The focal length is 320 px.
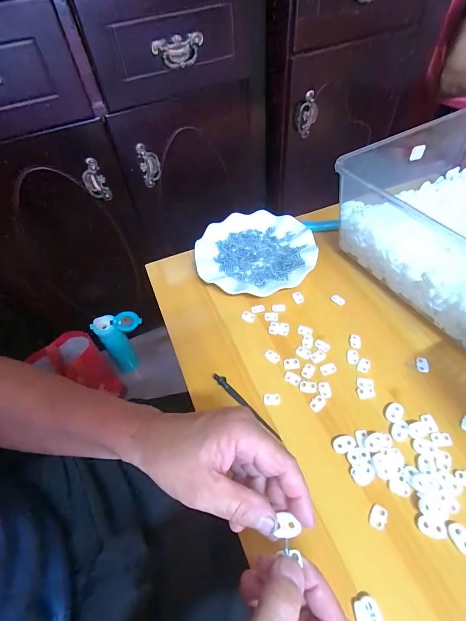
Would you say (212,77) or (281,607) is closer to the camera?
(281,607)

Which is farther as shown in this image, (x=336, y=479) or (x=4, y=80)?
(x=4, y=80)

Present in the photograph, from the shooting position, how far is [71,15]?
48.6 cm

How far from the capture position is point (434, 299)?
382 millimetres

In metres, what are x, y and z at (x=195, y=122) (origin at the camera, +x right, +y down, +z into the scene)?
(-0.076, -0.379, 0.648)

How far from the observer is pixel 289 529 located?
23.1 cm

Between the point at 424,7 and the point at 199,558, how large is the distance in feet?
3.20

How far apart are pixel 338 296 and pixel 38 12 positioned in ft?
1.91

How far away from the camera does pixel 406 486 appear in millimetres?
303

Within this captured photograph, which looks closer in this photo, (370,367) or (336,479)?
(336,479)

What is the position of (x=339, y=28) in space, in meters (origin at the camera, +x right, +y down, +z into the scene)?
(0.198, -0.525, 0.597)

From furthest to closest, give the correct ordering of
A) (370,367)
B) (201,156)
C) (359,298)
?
(201,156) → (359,298) → (370,367)

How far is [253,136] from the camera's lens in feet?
2.30

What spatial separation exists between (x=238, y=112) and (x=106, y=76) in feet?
0.85

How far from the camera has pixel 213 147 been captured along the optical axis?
68.9cm

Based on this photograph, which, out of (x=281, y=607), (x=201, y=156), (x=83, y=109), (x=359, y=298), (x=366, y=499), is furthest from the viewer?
(x=201, y=156)

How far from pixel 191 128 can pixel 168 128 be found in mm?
49

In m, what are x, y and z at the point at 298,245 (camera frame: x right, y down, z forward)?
(0.104, -0.103, 0.507)

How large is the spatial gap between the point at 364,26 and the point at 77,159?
59.7 cm

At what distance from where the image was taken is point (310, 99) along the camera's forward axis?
66.1 centimetres

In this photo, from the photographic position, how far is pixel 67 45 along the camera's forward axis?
20.05 inches

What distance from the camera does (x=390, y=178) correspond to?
1.566 feet

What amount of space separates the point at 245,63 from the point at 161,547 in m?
0.79
